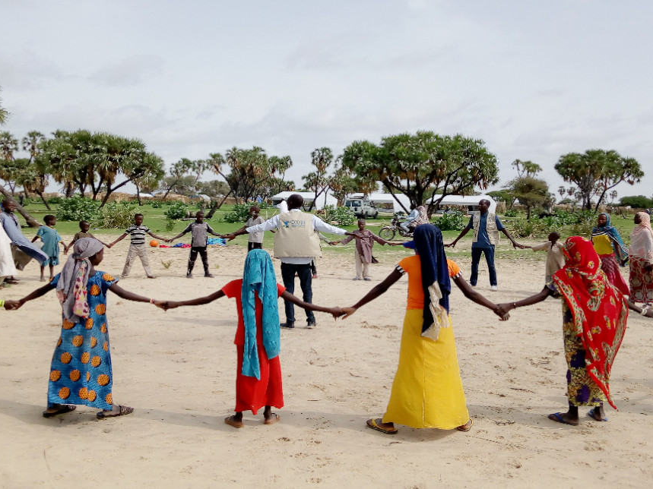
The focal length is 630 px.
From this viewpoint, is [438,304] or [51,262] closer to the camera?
[438,304]

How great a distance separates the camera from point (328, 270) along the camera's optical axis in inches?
636

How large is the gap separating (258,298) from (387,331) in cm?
415

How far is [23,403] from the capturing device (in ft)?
18.4

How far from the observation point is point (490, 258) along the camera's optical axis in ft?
40.2

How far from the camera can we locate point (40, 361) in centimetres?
722

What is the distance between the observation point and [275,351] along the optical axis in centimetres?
486

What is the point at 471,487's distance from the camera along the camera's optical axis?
3.87 m

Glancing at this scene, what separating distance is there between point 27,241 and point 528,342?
9.36 meters

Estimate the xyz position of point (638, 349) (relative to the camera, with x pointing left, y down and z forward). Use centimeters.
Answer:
(-380, 128, 755)

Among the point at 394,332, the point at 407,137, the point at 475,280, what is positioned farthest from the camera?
the point at 407,137

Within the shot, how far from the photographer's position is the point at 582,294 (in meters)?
4.80

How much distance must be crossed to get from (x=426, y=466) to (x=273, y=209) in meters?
57.7

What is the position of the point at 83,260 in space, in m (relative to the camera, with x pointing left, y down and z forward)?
(1.90, 0.12, 4.99)

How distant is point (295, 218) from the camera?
828 centimetres

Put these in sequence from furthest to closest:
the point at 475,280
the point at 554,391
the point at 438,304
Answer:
the point at 475,280 → the point at 554,391 → the point at 438,304

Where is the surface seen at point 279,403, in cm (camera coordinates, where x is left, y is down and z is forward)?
(37, 125, 494)

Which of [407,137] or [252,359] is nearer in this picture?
[252,359]

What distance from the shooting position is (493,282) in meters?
12.4

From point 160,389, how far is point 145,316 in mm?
3844

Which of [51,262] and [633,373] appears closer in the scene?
[633,373]

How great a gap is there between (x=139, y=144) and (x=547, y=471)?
46.3 meters

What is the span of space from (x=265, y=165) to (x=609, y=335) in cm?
7032
